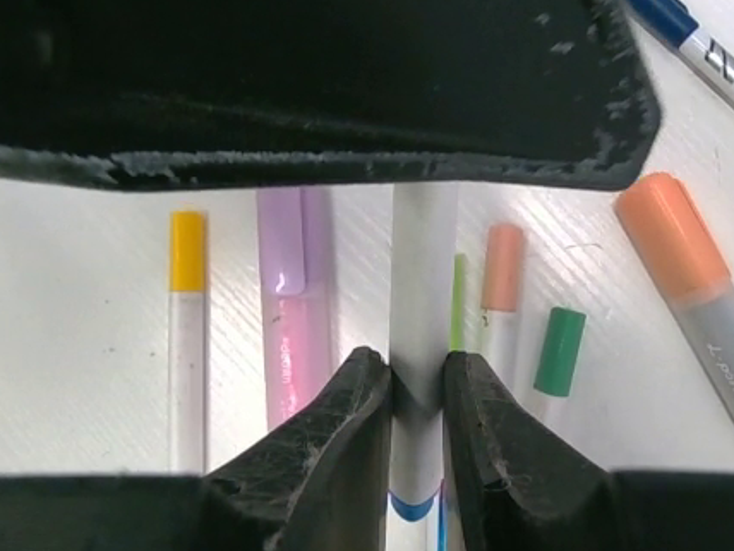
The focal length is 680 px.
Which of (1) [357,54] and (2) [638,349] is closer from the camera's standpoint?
(1) [357,54]

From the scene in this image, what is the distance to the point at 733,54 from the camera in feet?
0.749

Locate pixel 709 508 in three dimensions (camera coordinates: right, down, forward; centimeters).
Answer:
(1.7, 1.1, 3.1)

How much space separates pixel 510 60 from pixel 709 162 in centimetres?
18.6

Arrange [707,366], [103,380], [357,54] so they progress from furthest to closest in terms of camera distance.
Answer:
[103,380] → [707,366] → [357,54]

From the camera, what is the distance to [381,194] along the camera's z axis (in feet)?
0.827

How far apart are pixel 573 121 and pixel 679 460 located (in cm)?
18.9

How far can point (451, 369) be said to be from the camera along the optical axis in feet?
0.408

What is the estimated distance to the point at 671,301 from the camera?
223 mm

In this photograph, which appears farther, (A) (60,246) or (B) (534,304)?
(A) (60,246)

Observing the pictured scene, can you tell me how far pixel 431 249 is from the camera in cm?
12.9

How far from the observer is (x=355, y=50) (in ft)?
0.233

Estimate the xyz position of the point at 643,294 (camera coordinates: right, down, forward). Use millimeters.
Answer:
(99, 7, 232)

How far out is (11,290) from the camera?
0.281 m

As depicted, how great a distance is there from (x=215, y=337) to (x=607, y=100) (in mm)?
207

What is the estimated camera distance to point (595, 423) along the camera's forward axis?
0.233m

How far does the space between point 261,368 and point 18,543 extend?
22.9cm

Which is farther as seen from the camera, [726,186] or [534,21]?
[726,186]

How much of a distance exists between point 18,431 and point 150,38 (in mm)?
259

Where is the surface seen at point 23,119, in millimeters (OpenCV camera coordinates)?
(-28, -13, 57)

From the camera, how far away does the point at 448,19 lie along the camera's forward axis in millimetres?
72

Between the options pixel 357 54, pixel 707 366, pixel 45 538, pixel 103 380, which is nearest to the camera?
pixel 45 538

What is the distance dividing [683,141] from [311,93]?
200mm
